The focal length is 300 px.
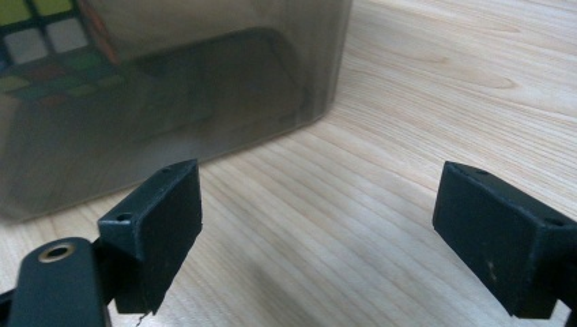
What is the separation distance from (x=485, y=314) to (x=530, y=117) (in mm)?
115

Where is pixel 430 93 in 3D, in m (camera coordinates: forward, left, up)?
(0.179, -0.087, 0.042)

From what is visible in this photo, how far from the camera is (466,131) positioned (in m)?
0.16

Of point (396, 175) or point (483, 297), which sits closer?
point (483, 297)

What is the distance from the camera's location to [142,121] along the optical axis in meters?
0.14

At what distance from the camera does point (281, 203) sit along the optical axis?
0.14 m

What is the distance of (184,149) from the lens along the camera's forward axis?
0.15 m

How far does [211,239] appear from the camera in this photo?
0.436 ft

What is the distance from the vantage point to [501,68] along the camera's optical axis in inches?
7.39

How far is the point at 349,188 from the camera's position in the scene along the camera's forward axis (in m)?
0.14

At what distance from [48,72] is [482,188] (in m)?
0.15

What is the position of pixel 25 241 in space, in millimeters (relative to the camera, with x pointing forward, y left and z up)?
(139, 124, -37)

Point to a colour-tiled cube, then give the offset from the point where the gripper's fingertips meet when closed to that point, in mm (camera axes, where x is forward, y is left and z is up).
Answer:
(46, 41), offset (-12, 91, 48)

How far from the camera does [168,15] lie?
4.29 inches

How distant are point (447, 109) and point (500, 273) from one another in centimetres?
12.1

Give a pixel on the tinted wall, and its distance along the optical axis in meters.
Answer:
[169, 87], 0.129 meters

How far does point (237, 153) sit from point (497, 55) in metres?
0.18

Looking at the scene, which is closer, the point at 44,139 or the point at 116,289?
the point at 116,289
